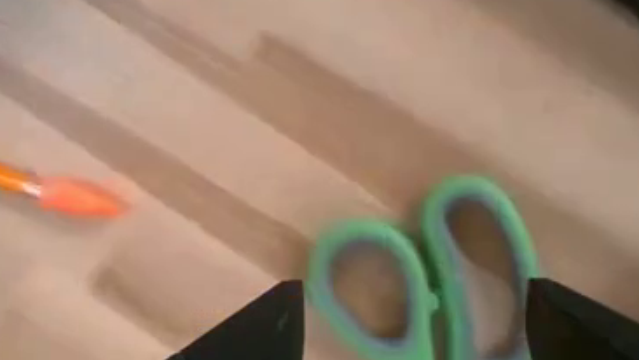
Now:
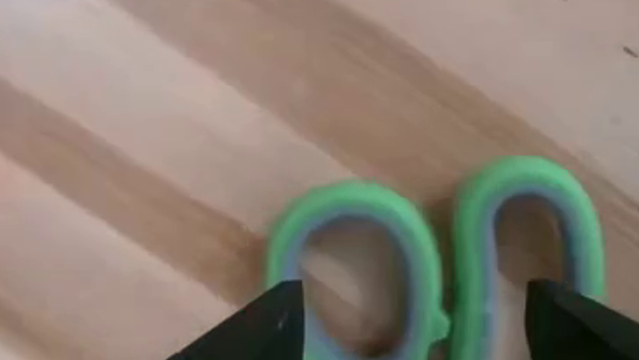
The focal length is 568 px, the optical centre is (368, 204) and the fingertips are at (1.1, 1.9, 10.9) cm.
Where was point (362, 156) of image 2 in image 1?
[369, 179]
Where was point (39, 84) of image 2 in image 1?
[166, 140]
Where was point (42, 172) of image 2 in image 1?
[164, 197]
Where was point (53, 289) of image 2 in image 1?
[168, 279]
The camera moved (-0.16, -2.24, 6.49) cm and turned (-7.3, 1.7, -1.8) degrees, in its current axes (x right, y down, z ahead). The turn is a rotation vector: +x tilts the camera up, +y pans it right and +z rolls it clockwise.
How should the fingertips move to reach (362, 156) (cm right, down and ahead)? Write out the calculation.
In image 1: (369, 179)
Lens distortion: small
Corrected for the turn = (369, 179) rotated by (7.3, -1.7, 1.8) degrees = (354, 105)
Disparity in y = 105 − 156 = -51 px
Pixels from centre = 105 − 204 = -99 px
Depth = (focal length × move down − pixels from centre × move ahead) ÷ disparity = (568 × (-2.24) − (-99) × 6.49) ÷ (-51) = (-1272.32 − (-642.51)) ÷ (-51) = -629.81 ÷ (-51) = 12.3 cm
Right of the camera = (x − centre x) × depth ÷ focal length = (362 − 368) × 12.3 ÷ 568 = -0.1 cm
Down from the camera = (y − centre y) × depth ÷ focal length = (156 − 204) × 12.3 ÷ 568 = -1.0 cm
From the fingertips = (right, down, depth) − fingertips = (-0.1, -1.0, 12.3) − (1.1, 1.9, 10.9) = (-1.2, -2.9, 1.4) cm
Between the fingers? no
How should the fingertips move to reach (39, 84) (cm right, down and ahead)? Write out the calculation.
In image 1: (166, 140)
Lens distortion: small
Corrected for the turn = (166, 140) rotated by (7.3, -1.7, 1.8) degrees = (145, 57)
Disparity in x = 145 − 39 = 106 px
Pixels from centre = 145 − 368 = -223 px
Depth = (focal length × move right − pixels from centre × move ahead) ÷ disparity = (568 × (-0.16) − (-223) × 6.49) ÷ 106 = (-90.88 − (-1447.27)) ÷ 106 = 1356.39 ÷ 106 = 12.8 cm
Right of the camera = (x − centre x) × depth ÷ focal length = (39 − 368) × 12.8 ÷ 568 = -7.4 cm
Down from the camera = (y − centre y) × depth ÷ focal length = (84 − 204) × 12.8 ÷ 568 = -2.7 cm
From the fingertips = (right, down, depth) − fingertips = (-7.4, -2.7, 12.8) − (1.1, 1.9, 10.9) = (-8.5, -4.6, 1.9) cm
Between the fingers? no
